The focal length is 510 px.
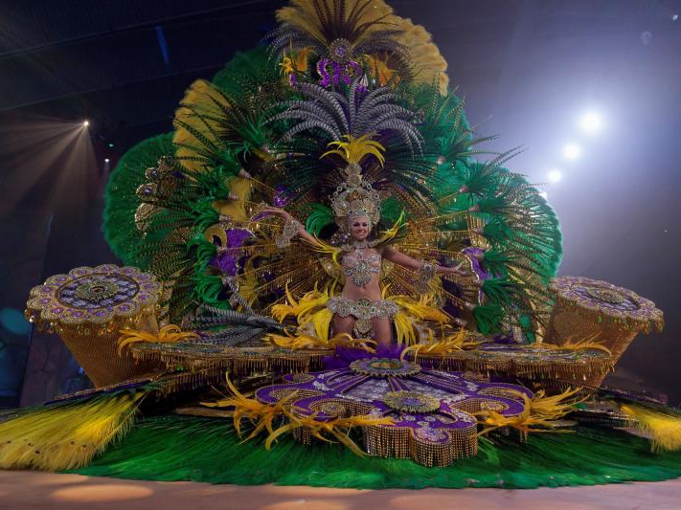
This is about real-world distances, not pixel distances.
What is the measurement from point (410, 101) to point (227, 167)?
1.24m

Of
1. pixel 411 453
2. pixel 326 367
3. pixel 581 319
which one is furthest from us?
pixel 581 319

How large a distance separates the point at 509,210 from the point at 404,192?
2.13ft

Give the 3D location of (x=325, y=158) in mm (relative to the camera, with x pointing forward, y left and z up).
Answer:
(2998, 89, 572)

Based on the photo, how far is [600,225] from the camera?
208 inches

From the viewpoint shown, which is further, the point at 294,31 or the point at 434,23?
the point at 434,23

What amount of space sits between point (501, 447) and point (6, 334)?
632cm

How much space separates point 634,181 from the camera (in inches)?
183

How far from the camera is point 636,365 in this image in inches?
192

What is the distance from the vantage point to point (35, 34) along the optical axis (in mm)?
4174

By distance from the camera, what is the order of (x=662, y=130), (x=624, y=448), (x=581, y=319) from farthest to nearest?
(x=662, y=130) > (x=581, y=319) > (x=624, y=448)

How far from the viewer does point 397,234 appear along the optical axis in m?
3.03

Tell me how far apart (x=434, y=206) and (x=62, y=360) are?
557 cm

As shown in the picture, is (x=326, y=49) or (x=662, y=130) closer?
(x=326, y=49)

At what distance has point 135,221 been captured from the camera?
3.27m

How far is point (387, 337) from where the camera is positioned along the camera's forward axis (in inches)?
99.9

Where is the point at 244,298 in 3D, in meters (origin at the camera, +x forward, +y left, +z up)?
(2.94, 0.55, -0.25)

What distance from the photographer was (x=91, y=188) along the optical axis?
618cm

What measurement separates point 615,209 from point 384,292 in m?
3.33

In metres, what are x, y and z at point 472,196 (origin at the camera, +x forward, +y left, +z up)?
(3.25, -0.86, 0.38)

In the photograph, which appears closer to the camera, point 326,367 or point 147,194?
point 326,367

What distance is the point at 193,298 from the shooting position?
2887 millimetres

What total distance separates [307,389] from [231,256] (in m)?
1.30
